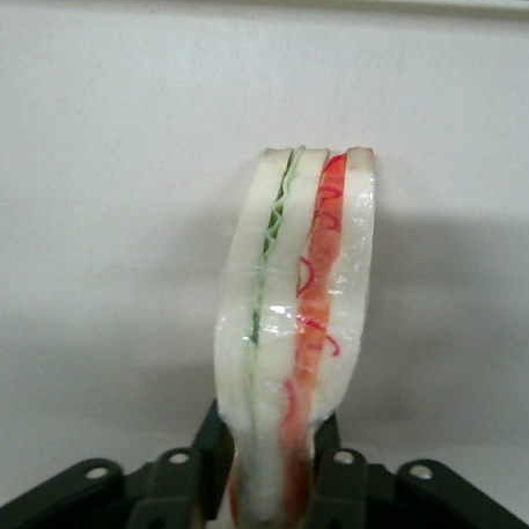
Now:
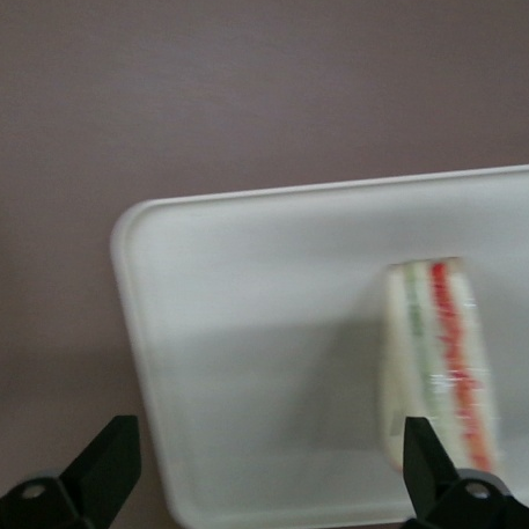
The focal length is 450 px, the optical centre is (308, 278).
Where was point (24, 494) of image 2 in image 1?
on the gripper
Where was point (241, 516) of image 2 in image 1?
hidden
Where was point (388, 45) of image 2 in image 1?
out of view
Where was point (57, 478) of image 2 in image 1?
on the gripper
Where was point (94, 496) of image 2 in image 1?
on the gripper
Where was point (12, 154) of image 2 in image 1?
out of view
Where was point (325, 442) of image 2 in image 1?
[161, 411]
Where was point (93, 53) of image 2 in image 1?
out of view
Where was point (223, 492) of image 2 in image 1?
[11, 465]
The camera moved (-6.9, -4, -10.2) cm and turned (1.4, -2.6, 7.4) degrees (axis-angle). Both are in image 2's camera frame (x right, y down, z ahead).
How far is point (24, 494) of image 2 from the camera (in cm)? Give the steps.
Match in image 1: it moves with the camera, so can't triangulate
Depth by eye ~ 10.1 cm
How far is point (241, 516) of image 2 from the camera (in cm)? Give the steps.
Match in image 1: hidden, so can't triangulate
Depth by eye ~ 35.4 cm
